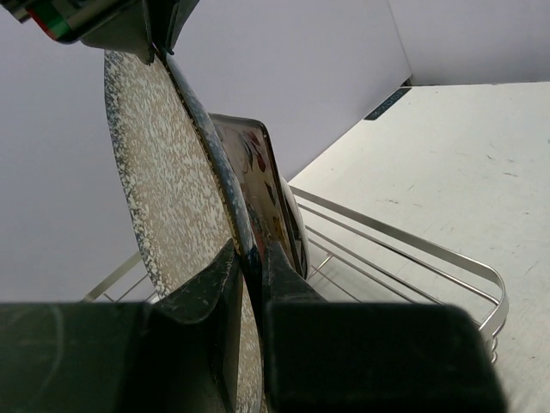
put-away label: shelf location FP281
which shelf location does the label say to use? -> shelf location FP281
is the point near (258, 181) more distant from the lens than the point at (481, 91) -> No.
What is the true 3D distance from the point at (369, 145) to the point near (258, 181)? -> 33.8 cm.
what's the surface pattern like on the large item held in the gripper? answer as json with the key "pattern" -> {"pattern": "speckled"}
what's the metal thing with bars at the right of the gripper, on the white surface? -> a wire rack
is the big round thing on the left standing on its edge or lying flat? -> it's standing up on its edge, leaning a little.
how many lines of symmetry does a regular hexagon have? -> a regular hexagon has six lines of symmetry.
